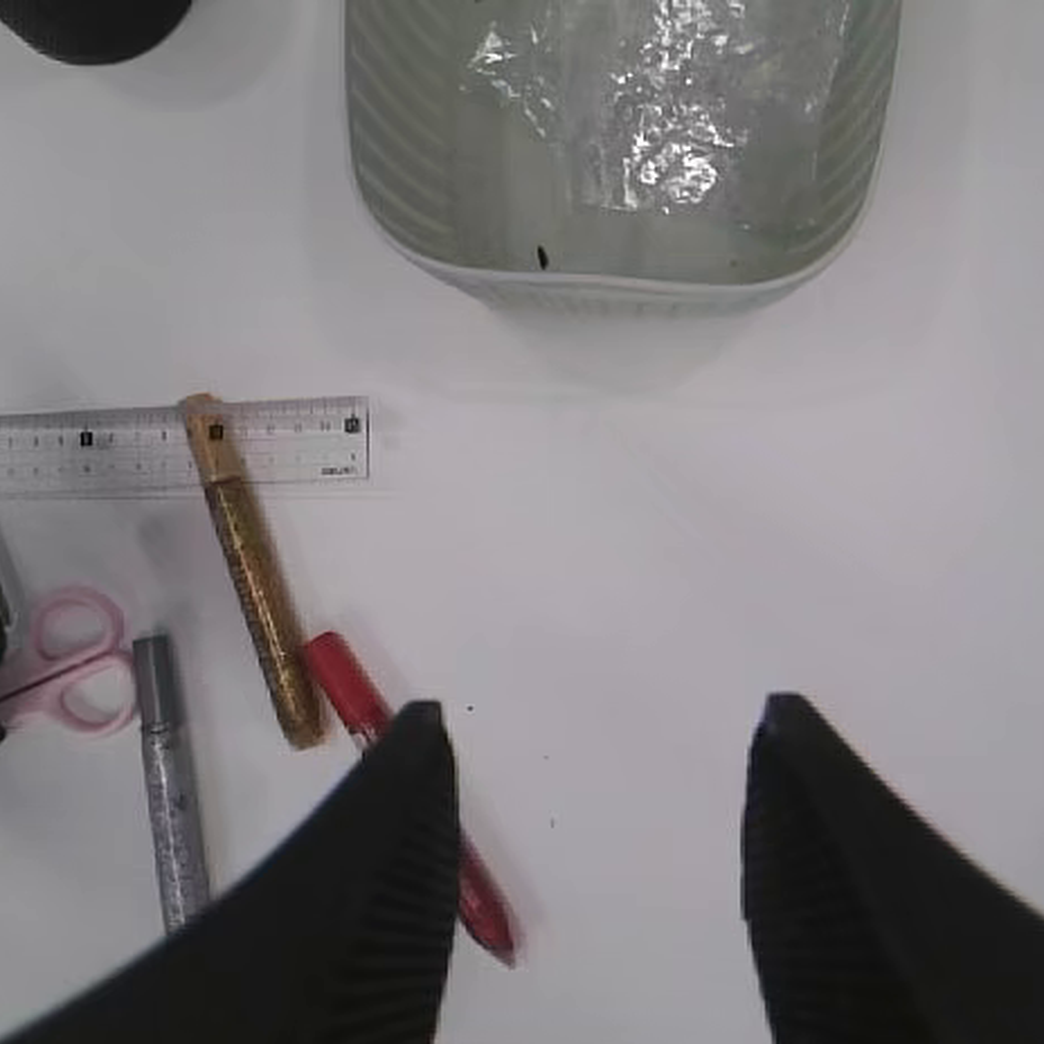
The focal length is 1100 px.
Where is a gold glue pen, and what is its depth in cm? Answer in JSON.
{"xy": [244, 534], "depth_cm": 38.5}
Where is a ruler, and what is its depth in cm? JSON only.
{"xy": [309, 444], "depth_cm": 39.9}
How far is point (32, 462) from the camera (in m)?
0.406
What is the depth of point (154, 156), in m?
0.411
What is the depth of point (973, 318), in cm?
39.0
